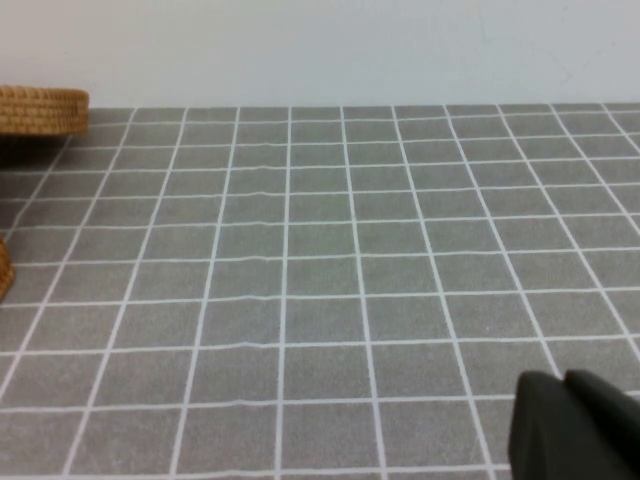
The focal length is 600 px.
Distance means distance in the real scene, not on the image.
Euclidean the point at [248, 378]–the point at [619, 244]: 289mm
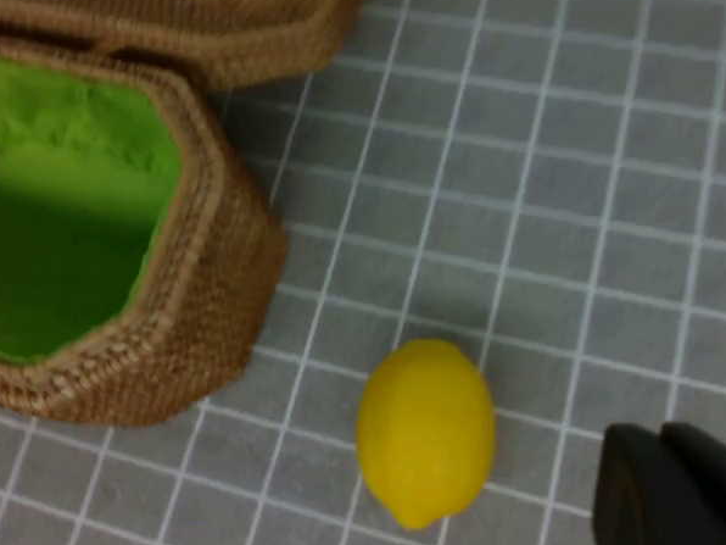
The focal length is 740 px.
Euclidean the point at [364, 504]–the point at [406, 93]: 246mm
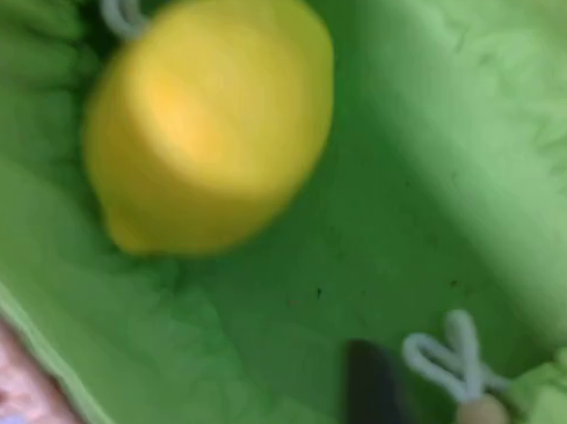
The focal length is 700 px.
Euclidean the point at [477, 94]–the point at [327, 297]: 94mm
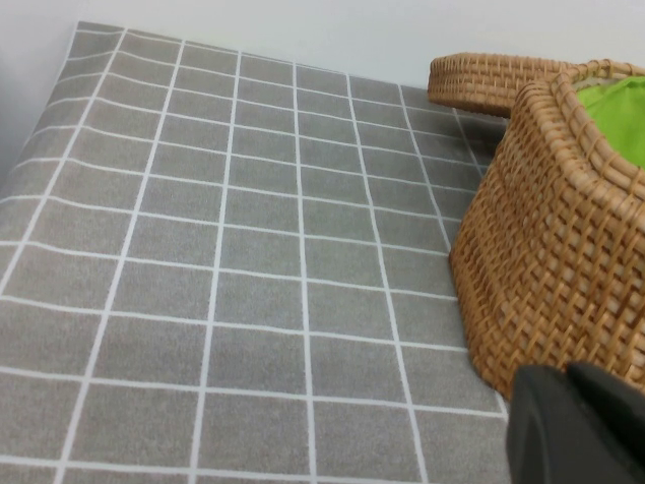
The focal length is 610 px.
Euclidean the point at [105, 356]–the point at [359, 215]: 205mm
